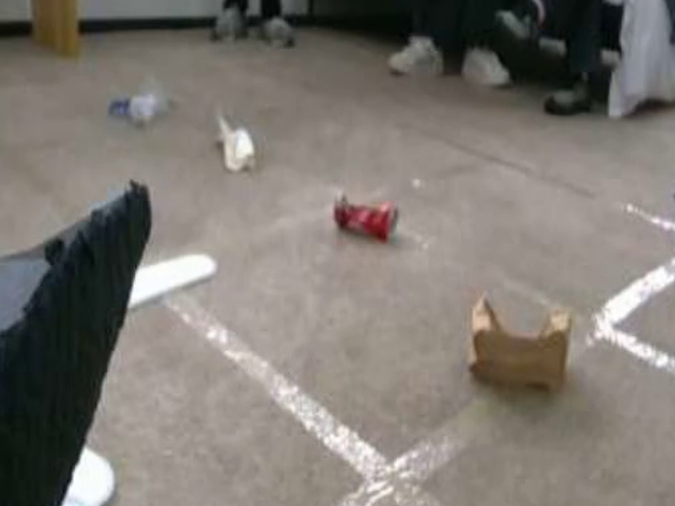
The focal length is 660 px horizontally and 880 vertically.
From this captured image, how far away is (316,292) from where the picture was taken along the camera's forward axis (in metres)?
1.16

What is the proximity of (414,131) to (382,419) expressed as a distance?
1.33 meters

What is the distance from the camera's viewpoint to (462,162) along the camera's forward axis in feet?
6.14

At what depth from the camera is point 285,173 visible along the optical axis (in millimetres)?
1661

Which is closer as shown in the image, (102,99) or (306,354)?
(306,354)

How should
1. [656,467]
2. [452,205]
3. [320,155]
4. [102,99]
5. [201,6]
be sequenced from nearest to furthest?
[656,467] → [452,205] → [320,155] → [102,99] → [201,6]

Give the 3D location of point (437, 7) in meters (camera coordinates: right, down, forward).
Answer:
(0.454, -0.835, 2.901)

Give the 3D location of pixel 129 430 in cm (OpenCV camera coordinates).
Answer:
(-25.6, 16.4, 82.7)

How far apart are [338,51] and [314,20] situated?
761mm

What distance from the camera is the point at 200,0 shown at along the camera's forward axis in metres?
3.36

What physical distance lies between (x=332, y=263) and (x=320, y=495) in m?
0.54

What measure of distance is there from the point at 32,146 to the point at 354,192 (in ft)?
2.69

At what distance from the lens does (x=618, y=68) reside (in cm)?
251.9

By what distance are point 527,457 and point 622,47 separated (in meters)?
2.06

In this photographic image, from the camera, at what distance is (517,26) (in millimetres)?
2493

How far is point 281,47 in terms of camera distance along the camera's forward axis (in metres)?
3.15

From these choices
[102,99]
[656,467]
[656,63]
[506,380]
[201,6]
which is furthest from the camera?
[201,6]

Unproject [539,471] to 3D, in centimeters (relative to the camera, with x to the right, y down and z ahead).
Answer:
(25.3, 20.5, 81.5)

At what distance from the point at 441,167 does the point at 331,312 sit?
2.647 feet

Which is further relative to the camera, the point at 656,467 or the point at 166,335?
the point at 166,335

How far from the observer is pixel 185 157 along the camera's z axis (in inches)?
67.68

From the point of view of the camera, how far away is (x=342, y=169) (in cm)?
173.8

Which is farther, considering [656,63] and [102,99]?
[656,63]
